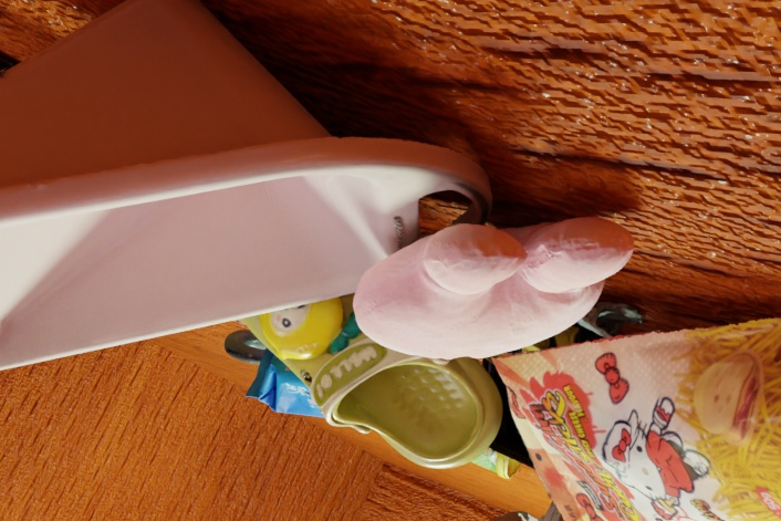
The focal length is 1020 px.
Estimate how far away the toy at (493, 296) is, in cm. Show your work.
Endpoints: (359, 282), (621, 270)
Real size ≈ 12.0 cm
Size in the image = √((621 - 359)² + (282 - 270)²) = 262 px
Depth = focal length × real size / size in the image = 1020 × 12.0 / 262 = 46.7 cm
